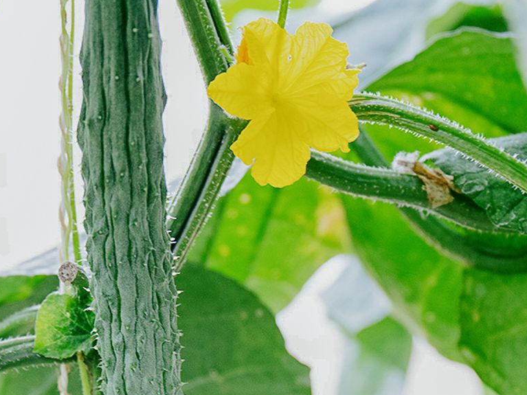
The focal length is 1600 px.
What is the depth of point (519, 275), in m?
0.648
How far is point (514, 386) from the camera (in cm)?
65.8
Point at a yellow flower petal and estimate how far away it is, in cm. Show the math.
Location: (288, 97)
Opposite edges: (280, 185), (293, 33)
Apparent size = √((293 − 280)² + (185 − 33)²) = 153 px
Actual size ≈ 4.7 cm
Distance = focal length × actual size ÷ apparent size = 1600 × 4.7 ÷ 153 = 49.2 cm
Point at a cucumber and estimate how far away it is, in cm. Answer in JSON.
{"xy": [140, 271], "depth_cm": 46.5}
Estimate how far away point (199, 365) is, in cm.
69.0
